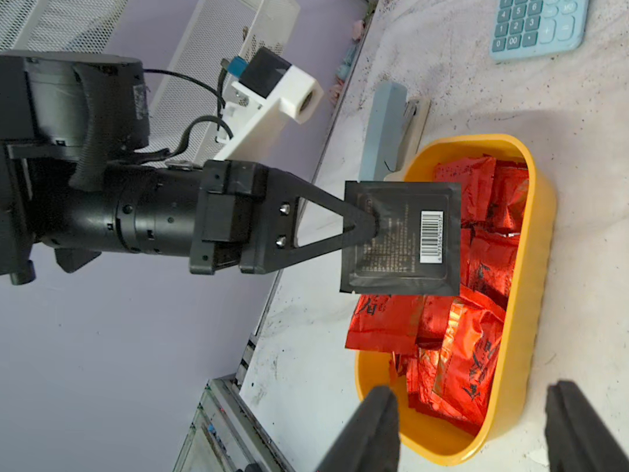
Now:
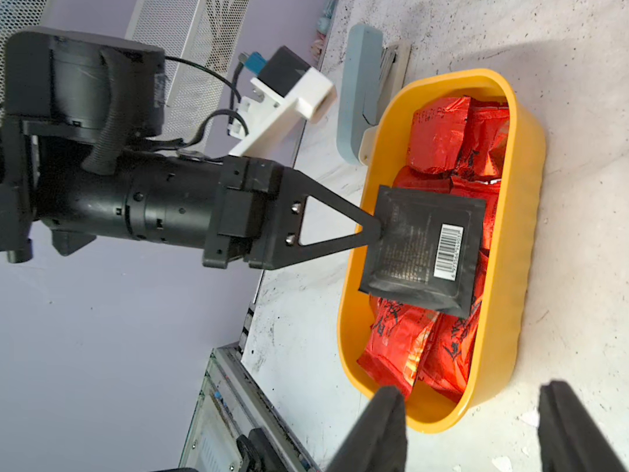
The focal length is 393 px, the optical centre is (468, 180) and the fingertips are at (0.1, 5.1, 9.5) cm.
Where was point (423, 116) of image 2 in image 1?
[449, 171]
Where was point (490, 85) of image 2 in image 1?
[509, 147]
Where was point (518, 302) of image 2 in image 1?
[529, 345]
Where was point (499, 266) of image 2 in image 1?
[515, 313]
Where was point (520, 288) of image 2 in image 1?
[531, 332]
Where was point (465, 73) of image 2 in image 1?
[487, 136]
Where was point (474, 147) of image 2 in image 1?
[495, 201]
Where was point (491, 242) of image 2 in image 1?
[509, 291]
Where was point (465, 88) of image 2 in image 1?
[485, 147]
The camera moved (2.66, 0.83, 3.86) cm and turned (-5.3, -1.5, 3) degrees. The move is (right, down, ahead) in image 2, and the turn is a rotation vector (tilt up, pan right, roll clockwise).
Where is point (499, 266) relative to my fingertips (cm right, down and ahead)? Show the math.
In image 1: (515, 313)
Lens distortion: small
Without the rotation = (515, 313) rotated by (5.3, 1.5, -3) degrees = (530, 271)
Disparity in x = 530 - 499 = 31 px
Pixels from centre = 530 - 468 = 62 px
Depth = (focal length * move right - pixels from centre * move ahead) / disparity = (393 * 2.66 - 62 * 3.86) / 31 = (1045.38 - 239.32) / 31 = 806.06 / 31 = 26.0 cm
Right of the camera: about 2.1 cm
Down from the camera: about 5.3 cm
From the fingertips = (right, down, depth) - fingertips = (2.1, 5.3, 26.0) - (0.1, 5.1, 9.5) = (2.0, 0.2, 16.5) cm
Would closing now pinch that exact spot? no
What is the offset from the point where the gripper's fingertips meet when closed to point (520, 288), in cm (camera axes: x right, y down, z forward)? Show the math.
In image 1: (531, 332)
Lens distortion: small
Without the rotation = (531, 332) rotated by (5.3, 1.5, -3) degrees = (546, 289)
Disparity in x = 546 - 520 = 26 px
Pixels from centre = 546 - 468 = 78 px
Depth = (focal length * move right - pixels from centre * move ahead) / disparity = (393 * 2.66 - 78 * 3.86) / 26 = (1045.38 - 301.08) / 26 = 744.3 / 26 = 28.6 cm
Right of the camera: about 3.9 cm
Down from the camera: about 7.3 cm
From the fingertips = (right, down, depth) - fingertips = (3.9, 7.3, 28.6) - (0.1, 5.1, 9.5) = (3.8, 2.2, 19.1) cm
Would closing now pinch that exact spot? no
